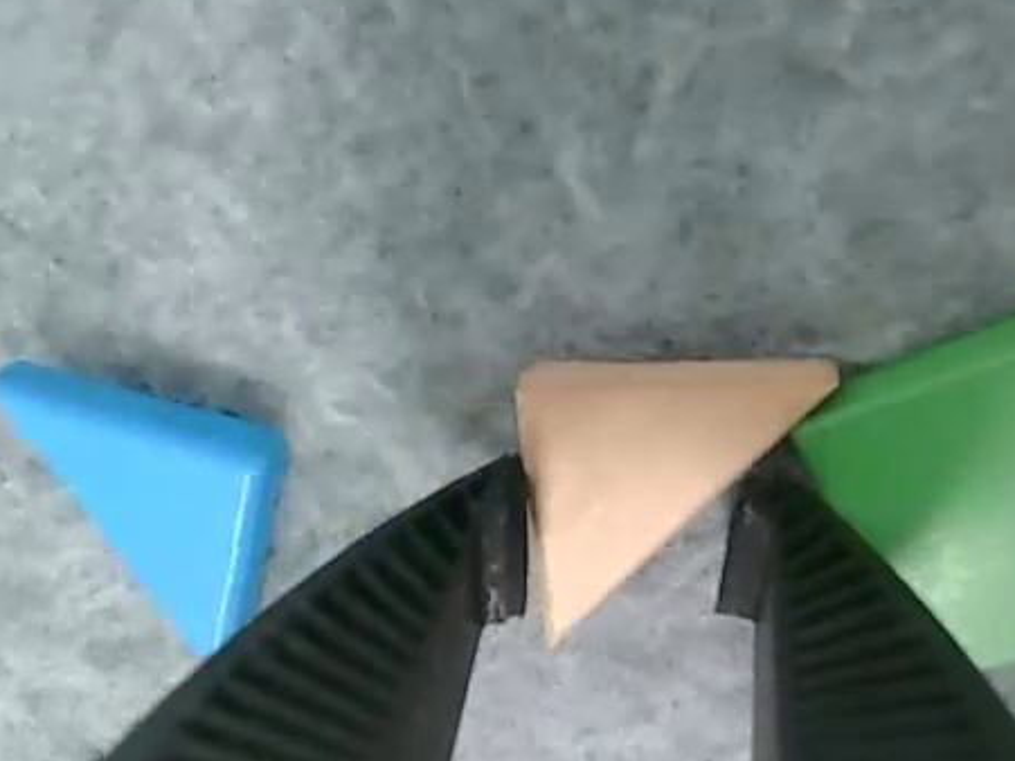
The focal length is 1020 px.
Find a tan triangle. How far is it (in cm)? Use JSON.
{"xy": [640, 469], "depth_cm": 11.0}
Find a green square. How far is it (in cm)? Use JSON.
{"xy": [1011, 478], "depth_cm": 10.7}
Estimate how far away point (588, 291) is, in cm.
11.6
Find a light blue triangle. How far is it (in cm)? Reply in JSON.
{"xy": [169, 478], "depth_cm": 12.3}
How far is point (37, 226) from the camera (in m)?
0.126
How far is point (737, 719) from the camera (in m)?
0.133
